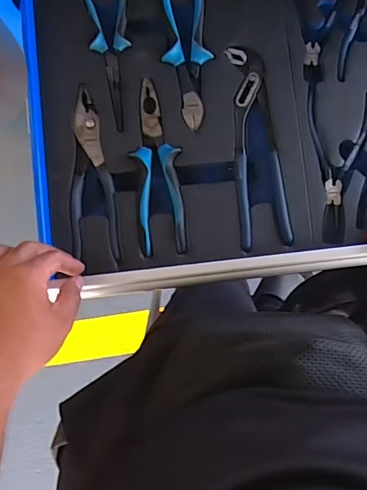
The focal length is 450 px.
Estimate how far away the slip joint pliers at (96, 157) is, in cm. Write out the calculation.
Edges: (80, 85), (117, 262)
True size parallel to the image plane ≈ 20.6 cm
Apparent size = √((117 - 80)² + (262 - 85)²) = 181 px
Depth = focal length · true size / apparent size = 450 · 20.6 / 181 = 51.2 cm
